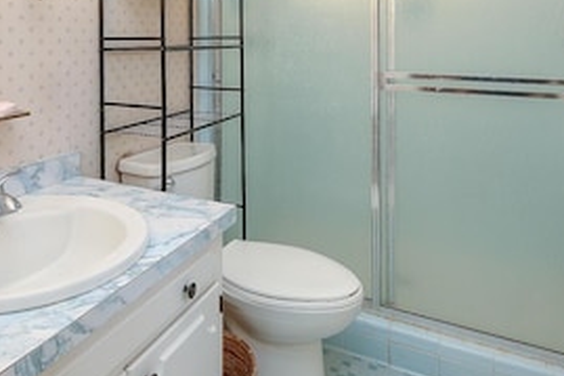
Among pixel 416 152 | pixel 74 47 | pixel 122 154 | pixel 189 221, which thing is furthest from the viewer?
pixel 416 152

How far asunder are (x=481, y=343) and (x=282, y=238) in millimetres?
823

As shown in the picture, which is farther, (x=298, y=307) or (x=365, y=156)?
(x=365, y=156)

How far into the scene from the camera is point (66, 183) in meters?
1.52

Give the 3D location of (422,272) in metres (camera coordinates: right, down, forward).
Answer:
(0.51, 0.30, 2.27)

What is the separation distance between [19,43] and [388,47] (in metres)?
1.38

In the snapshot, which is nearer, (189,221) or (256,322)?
(189,221)

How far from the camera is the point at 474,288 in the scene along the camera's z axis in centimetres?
223

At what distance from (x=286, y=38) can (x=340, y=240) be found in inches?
34.7

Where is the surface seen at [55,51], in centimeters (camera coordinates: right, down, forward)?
(-69, -41, 147)

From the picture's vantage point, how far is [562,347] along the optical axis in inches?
84.9

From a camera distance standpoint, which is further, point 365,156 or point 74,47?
point 365,156

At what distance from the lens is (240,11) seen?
7.39 feet

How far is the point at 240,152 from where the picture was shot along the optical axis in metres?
2.44

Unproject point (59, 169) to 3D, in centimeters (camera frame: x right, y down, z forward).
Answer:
(-68, -6, 153)

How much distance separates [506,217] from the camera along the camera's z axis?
2.14m

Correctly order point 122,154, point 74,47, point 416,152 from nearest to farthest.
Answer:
point 74,47 < point 122,154 < point 416,152

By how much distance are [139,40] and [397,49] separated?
1.00 meters

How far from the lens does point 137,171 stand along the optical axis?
1.76 m

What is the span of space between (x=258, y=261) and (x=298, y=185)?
1.85 ft

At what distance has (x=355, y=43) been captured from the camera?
216cm

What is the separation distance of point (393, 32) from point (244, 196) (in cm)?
93

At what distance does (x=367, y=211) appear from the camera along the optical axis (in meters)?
2.30
